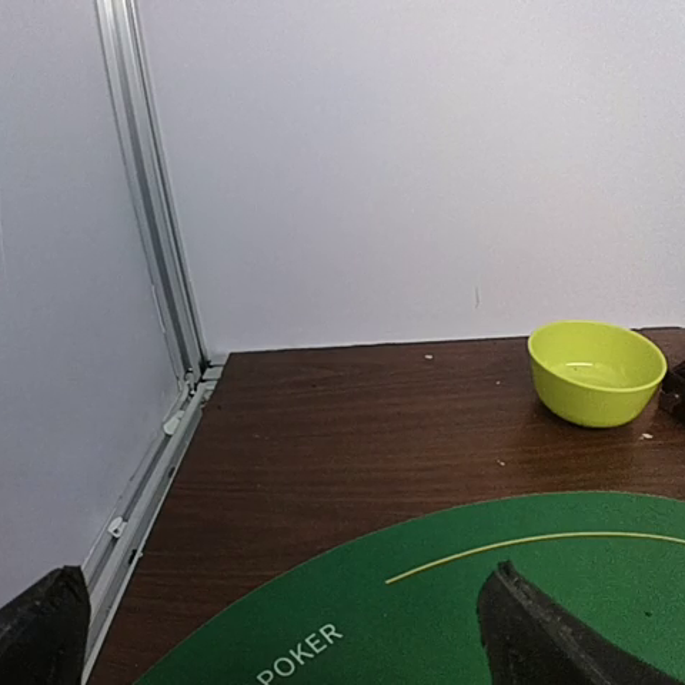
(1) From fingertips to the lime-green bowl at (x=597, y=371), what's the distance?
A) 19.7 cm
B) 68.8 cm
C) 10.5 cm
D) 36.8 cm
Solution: D)
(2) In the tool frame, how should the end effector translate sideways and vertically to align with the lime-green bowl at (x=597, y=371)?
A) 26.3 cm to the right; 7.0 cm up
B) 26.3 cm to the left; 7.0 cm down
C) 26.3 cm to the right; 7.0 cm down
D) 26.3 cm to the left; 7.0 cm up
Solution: C)
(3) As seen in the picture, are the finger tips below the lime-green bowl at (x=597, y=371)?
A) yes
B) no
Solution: A)
